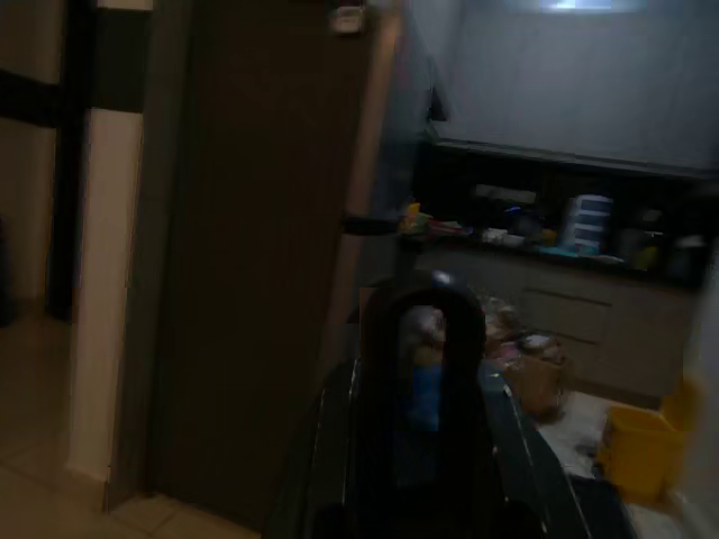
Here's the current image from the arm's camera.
Looking at the spot at x=513, y=412 and the spot at x=392, y=106, the one further back is the spot at x=392, y=106.
In this image, the depth of the spot at x=402, y=49 is roughly forty-two inches.
Along the camera's viewing axis, the spot at x=363, y=171 is forty-one inches out.
